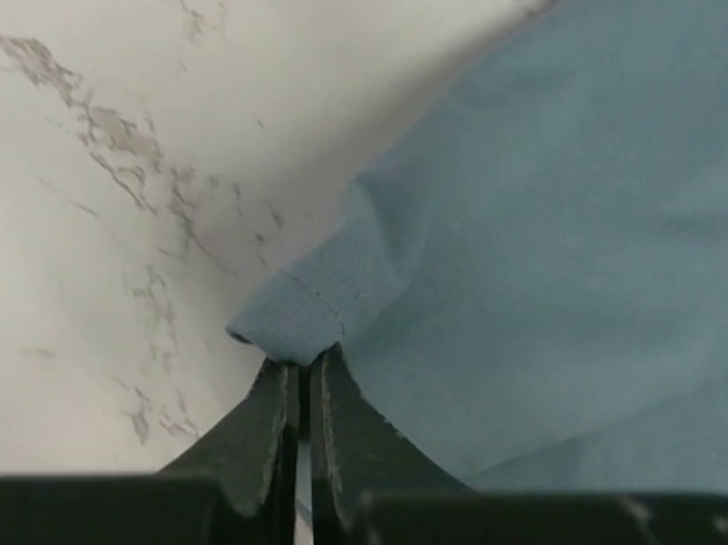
Camera distance of the spot at <194, 168>? Use a full sentence.
The camera is separated from the spot at <194, 168> by 207 millimeters.

How far into the scene is the spot at <684, 372>, counting from the camera? Use a full sentence.
The spot at <684, 372> has a depth from the camera of 227 millimeters.

From this vantage point, how far off is the spot at <636, 472>? Use a full sentence.
The camera's distance to the spot at <636, 472> comes out to 234 millimeters.

If you measured straight from the spot at <283, 96> to the spot at <17, 161> with a ruler, what would you get? Use a full sentence.
The actual distance between the spot at <283, 96> and the spot at <17, 161> is close to 86 millimeters.

From where this photo was taken, how far away is the spot at <581, 177>? Use a full sentence.
The photo places the spot at <581, 177> at a depth of 212 millimeters.

What is the distance between the spot at <706, 50> and the spot at <194, 168>, measured point to point? Use a full sentence.
The direct distance between the spot at <706, 50> and the spot at <194, 168> works out to 161 millimeters.

Can you measure the spot at <636, 472> to the spot at <684, 372>? Use a full sentence.
The spot at <636, 472> and the spot at <684, 372> are 38 millimeters apart.

